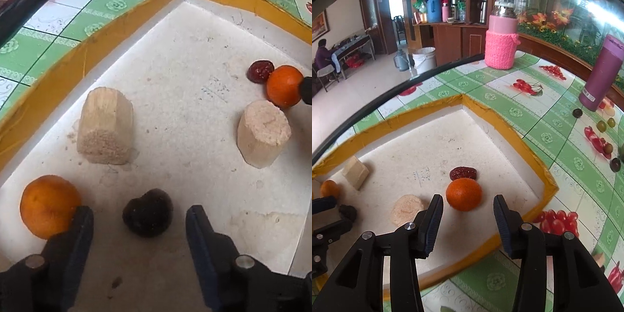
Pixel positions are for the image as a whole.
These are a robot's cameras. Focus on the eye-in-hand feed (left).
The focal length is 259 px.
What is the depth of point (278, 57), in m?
0.225
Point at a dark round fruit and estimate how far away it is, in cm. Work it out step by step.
Position in the image: (148, 213)
Edge pixels: (126, 226), (172, 204)
Size in the image = √((172 - 126)² + (226 - 204)²) = 51 px
Actual size ≈ 2.6 cm
Distance = focal length × actual size / size in the image = 259 × 2.6 / 51 = 13.2 cm
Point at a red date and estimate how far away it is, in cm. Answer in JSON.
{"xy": [260, 71], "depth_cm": 19.3}
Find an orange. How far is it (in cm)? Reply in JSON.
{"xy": [49, 211], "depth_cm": 11.1}
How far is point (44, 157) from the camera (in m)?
0.150
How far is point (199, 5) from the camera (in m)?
0.242
